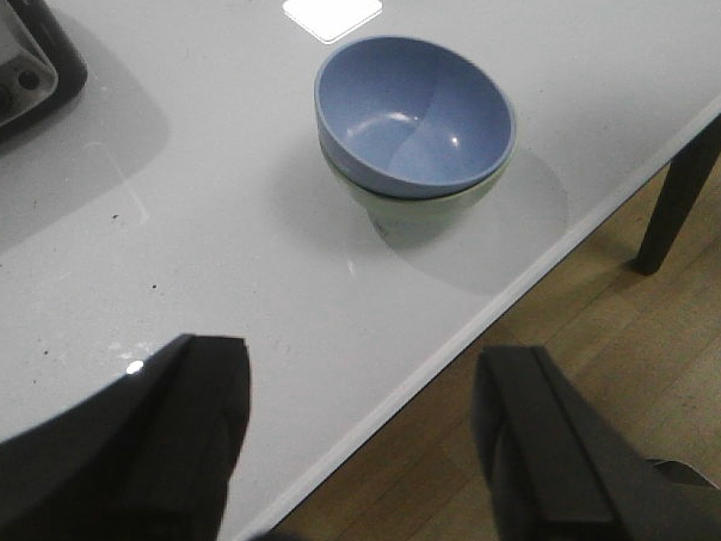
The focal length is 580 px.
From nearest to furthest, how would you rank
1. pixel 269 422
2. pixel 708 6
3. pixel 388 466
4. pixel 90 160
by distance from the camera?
pixel 269 422
pixel 90 160
pixel 708 6
pixel 388 466

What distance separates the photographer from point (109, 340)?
0.39 metres

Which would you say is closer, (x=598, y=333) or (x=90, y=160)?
(x=90, y=160)

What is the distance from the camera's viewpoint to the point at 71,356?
0.39 metres

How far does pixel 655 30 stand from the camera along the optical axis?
498 millimetres

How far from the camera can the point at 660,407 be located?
1086 millimetres

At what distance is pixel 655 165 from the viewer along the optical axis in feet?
1.41

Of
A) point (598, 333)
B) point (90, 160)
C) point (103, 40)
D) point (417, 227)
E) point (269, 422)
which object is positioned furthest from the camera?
point (598, 333)

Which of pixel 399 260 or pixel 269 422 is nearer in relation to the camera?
pixel 269 422

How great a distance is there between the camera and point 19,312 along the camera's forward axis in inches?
16.06

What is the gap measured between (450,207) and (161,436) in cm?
29.5

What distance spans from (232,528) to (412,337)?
14.9 centimetres

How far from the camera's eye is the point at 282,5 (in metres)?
0.56

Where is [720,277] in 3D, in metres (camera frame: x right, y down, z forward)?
(0.738, 0.014, 1.203)

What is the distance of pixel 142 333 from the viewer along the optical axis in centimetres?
39.2

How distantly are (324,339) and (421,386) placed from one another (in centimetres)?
6.9

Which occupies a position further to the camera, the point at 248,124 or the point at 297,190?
the point at 248,124

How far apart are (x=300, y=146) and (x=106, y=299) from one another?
0.600 feet

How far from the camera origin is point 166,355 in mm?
103

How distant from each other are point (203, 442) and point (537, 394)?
0.171 feet

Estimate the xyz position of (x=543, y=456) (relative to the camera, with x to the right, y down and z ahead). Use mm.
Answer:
(26, 26, 83)

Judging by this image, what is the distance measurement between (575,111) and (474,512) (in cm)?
75.9

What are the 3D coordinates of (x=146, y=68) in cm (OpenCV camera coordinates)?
(-19.5, -18.4, 53.2)
